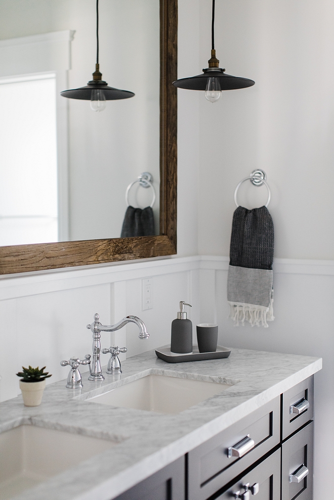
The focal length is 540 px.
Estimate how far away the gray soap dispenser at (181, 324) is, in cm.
188.0
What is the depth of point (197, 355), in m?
1.870
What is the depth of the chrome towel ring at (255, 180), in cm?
215.4
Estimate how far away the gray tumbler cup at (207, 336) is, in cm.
190.8
